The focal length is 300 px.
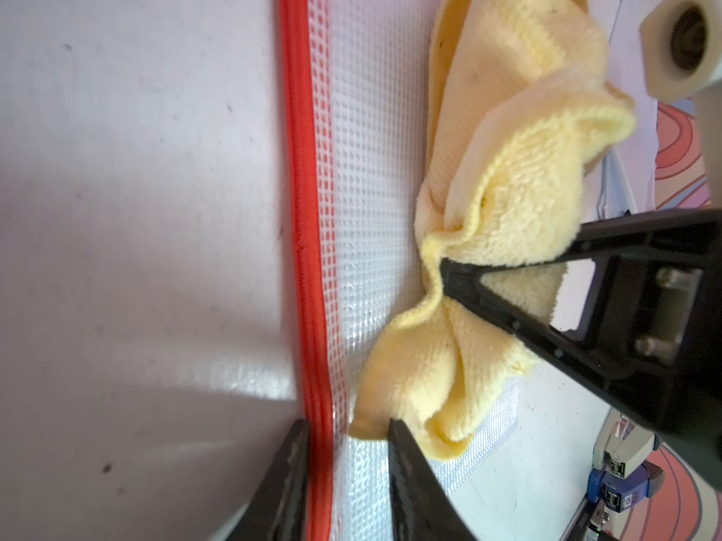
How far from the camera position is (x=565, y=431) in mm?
313

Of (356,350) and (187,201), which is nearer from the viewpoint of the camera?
(187,201)

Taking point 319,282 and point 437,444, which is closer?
point 319,282

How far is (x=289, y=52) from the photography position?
78mm

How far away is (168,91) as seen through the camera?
0.201 feet

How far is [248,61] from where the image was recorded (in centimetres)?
7.2

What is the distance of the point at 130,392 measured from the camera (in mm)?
65

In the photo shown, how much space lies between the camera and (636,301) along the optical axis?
4.07 inches

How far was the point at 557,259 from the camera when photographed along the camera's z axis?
106 millimetres

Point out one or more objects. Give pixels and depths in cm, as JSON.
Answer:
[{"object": "crumpled yellow cloth", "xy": [515, 187], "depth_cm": 8.9}]

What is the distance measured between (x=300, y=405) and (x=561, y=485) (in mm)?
358

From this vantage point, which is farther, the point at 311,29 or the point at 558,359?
the point at 558,359

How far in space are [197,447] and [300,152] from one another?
0.255 ft

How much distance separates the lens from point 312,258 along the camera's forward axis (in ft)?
0.297

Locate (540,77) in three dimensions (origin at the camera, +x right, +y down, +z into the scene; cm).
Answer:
(5.2, -5.3, 9.1)

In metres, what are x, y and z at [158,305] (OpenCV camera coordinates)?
(-0.046, 0.007, 0.066)

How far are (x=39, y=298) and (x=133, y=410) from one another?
0.094 feet

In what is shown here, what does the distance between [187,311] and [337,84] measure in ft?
0.239
